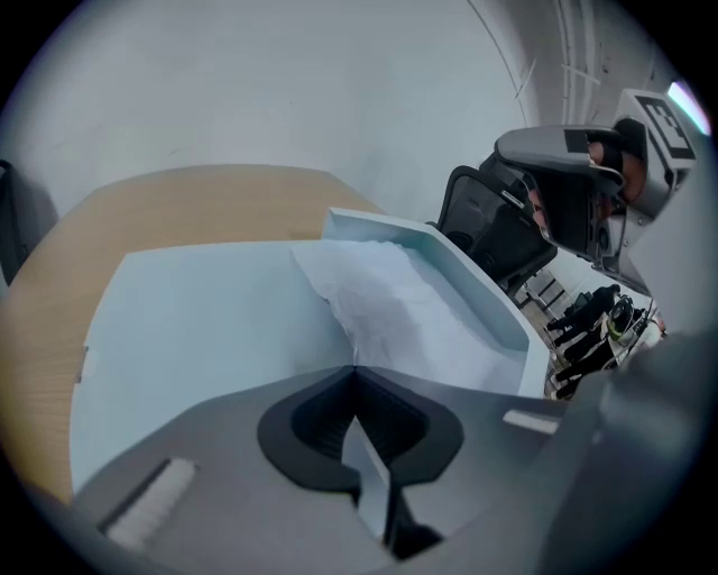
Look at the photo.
- the point at (460, 157) z distance from camera: 105.7 centimetres
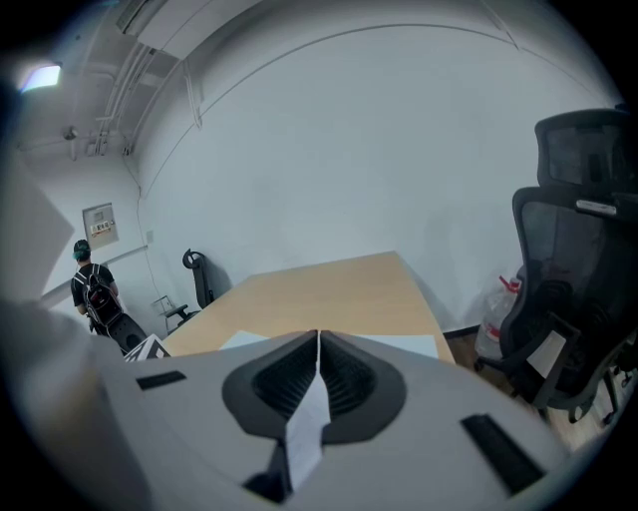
- the point at (202, 343) z distance from camera: 41.5 centimetres
